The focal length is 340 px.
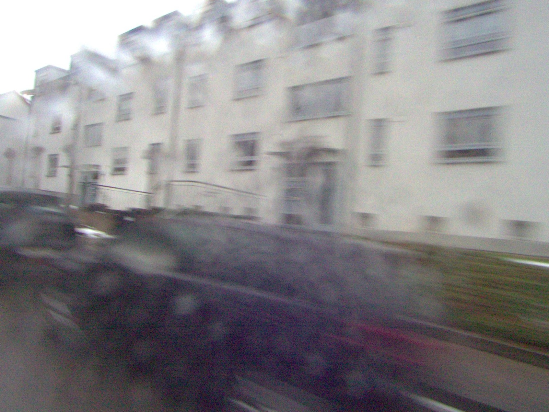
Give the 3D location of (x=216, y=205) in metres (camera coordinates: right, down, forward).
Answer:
(-2.36, -0.02, 13.65)

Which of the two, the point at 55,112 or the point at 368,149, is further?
the point at 55,112

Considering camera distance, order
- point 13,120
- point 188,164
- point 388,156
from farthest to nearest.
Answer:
point 13,120
point 188,164
point 388,156

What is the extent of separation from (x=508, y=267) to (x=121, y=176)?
1706 cm

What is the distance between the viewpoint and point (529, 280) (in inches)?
192

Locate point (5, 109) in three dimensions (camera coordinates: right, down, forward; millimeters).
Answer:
(-27349, -9464, 33943)

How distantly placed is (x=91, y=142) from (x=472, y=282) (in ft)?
66.9

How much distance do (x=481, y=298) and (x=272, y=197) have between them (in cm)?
826

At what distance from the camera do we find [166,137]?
15696 millimetres

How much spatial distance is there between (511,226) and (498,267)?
4.29 meters

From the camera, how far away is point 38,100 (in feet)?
77.4

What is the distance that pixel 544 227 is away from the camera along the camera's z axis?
26.6 ft

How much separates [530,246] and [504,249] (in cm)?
52

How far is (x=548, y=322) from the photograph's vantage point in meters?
4.30

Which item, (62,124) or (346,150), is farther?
(62,124)

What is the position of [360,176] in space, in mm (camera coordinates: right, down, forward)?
(2656, -868, 10559)

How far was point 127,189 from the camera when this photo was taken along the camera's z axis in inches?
674

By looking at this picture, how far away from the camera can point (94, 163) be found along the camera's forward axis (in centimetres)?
1906

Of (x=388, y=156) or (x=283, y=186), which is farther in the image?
(x=283, y=186)

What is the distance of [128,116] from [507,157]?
649 inches

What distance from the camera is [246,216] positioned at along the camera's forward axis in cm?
1076

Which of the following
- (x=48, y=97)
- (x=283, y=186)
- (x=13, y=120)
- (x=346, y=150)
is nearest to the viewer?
(x=346, y=150)

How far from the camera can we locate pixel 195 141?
1474 centimetres
